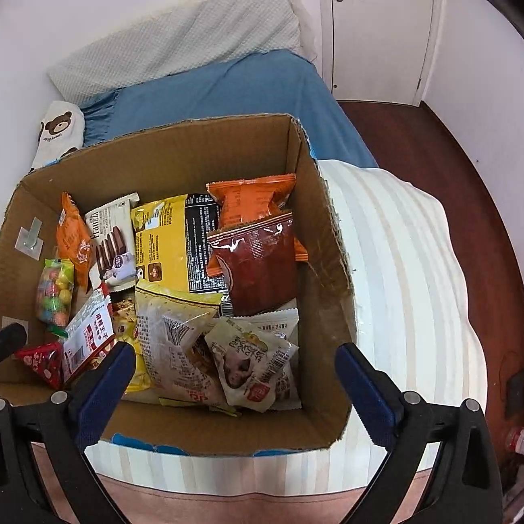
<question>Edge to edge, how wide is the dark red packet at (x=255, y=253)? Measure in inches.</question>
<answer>2.6</answer>
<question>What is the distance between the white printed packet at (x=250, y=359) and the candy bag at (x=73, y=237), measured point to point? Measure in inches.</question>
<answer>9.9</answer>
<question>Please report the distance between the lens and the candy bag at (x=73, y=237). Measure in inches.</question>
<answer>10.2</answer>
